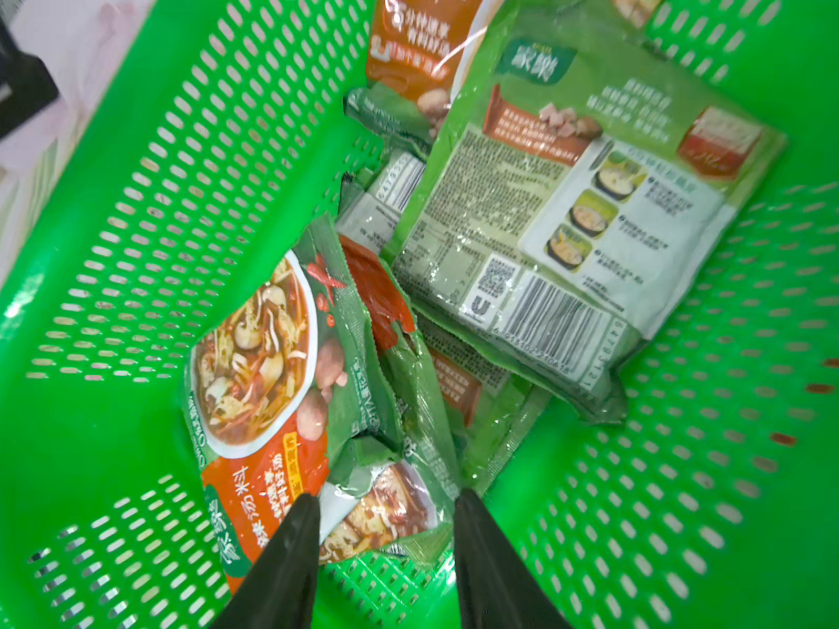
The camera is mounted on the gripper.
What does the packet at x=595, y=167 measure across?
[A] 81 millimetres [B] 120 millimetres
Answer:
B
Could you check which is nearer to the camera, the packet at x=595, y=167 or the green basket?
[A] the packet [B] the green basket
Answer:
B
